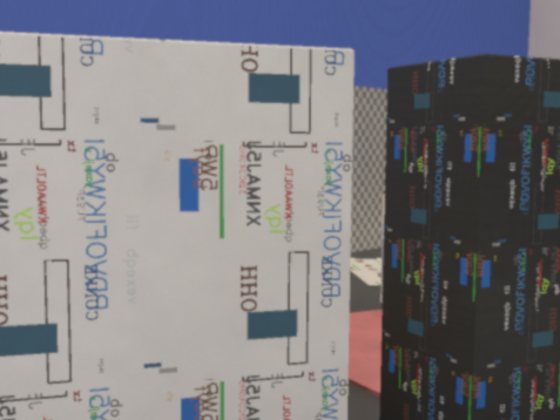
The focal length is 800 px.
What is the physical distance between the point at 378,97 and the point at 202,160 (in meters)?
1.174

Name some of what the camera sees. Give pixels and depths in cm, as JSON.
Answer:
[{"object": "box", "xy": [486, 270], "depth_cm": 32.6}]

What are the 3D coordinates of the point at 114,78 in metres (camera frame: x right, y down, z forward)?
(-0.060, -0.048, 0.290)

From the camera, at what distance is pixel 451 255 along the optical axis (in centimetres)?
33.8

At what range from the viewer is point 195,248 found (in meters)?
0.304

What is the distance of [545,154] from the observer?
33.4 cm

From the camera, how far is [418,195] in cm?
35.9

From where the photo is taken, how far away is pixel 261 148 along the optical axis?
0.308 m

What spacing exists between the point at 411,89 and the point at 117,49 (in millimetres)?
138

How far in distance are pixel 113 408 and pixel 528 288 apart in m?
0.178

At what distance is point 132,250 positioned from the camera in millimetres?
297

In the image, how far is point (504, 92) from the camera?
1.057 feet

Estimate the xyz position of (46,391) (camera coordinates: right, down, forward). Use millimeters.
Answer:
(-86, 67, 292)

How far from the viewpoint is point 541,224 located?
0.337m
